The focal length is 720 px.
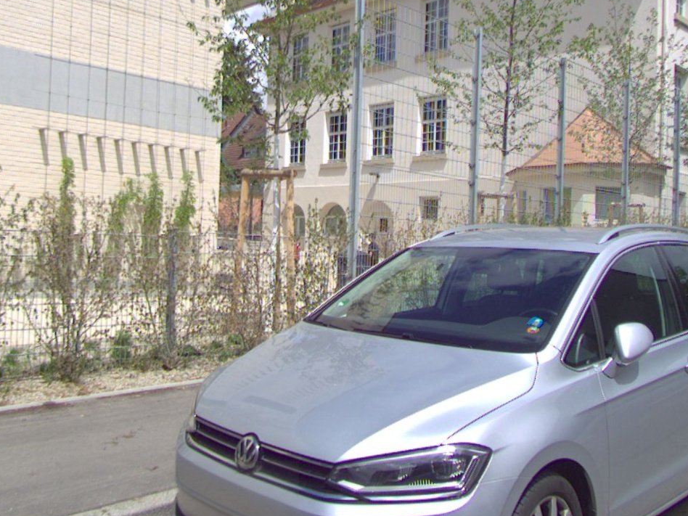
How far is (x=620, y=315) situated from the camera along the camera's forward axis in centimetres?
434

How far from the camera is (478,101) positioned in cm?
2906

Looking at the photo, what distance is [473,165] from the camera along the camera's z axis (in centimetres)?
2920

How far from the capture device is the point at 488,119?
28.7 metres

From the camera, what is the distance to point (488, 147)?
28806mm

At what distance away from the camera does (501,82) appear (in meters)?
27.6

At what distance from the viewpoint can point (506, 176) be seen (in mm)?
27439

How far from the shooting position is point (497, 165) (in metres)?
28.4
